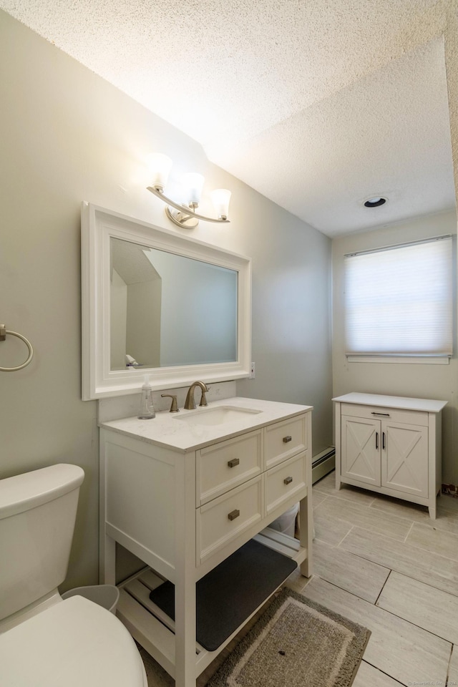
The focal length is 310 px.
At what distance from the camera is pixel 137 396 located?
1459 mm

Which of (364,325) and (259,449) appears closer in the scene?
(259,449)

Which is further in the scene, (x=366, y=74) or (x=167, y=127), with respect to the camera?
(x=167, y=127)

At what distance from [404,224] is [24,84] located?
288 cm

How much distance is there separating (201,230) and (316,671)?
201cm

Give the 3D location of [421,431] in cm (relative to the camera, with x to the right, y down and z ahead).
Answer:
(139, 64, 224)

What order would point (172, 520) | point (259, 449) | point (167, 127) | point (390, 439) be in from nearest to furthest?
1. point (172, 520)
2. point (259, 449)
3. point (167, 127)
4. point (390, 439)

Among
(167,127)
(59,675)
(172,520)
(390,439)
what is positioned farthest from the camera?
(390,439)

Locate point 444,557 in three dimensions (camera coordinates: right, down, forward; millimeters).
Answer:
(1208, 1200, 1746)

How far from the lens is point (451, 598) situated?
1.46 m

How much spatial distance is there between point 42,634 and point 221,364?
135cm

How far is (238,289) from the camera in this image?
2.04 m

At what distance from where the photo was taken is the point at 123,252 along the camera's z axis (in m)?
1.41

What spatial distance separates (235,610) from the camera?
1.24 meters

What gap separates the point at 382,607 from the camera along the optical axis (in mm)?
1412

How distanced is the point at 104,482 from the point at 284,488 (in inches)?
31.9

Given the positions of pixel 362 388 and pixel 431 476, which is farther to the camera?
pixel 362 388

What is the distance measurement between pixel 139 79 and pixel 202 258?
82 cm

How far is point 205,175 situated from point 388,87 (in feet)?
3.21

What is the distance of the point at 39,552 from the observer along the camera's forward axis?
958 mm

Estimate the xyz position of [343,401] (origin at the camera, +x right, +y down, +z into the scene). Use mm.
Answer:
(954, 488, 2600)

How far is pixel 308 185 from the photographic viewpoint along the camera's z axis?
2.21 meters

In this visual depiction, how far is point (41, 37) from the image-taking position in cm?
117
